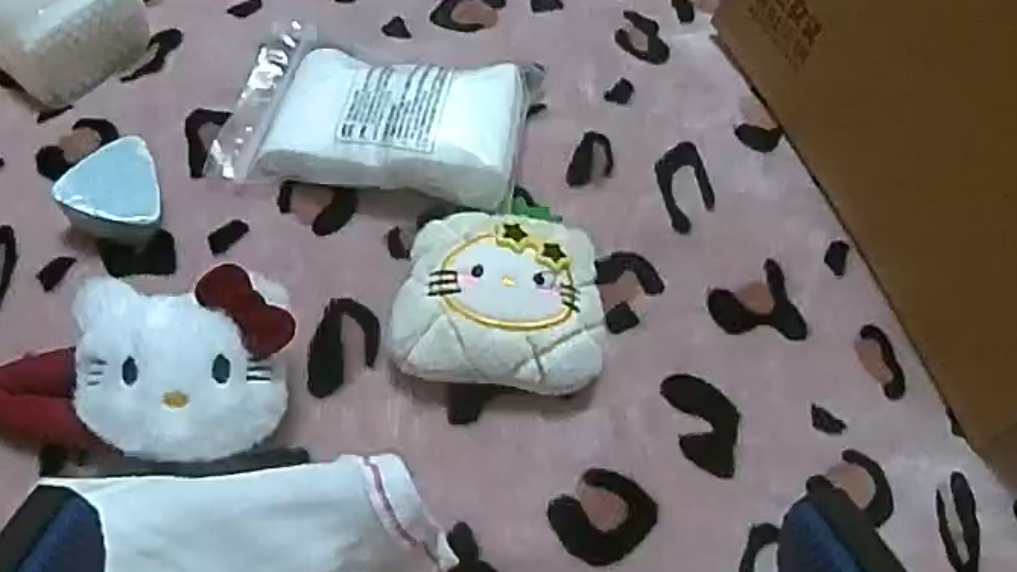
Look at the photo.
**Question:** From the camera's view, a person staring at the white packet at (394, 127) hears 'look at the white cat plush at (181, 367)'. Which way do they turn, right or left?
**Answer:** Left

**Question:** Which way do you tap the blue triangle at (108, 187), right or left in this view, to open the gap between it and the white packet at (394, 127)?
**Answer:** Left

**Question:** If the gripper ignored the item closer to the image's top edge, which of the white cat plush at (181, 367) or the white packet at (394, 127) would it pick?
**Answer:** The white cat plush

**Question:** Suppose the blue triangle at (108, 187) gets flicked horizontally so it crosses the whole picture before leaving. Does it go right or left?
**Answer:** Right

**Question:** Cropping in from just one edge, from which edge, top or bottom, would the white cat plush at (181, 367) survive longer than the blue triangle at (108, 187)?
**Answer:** Top

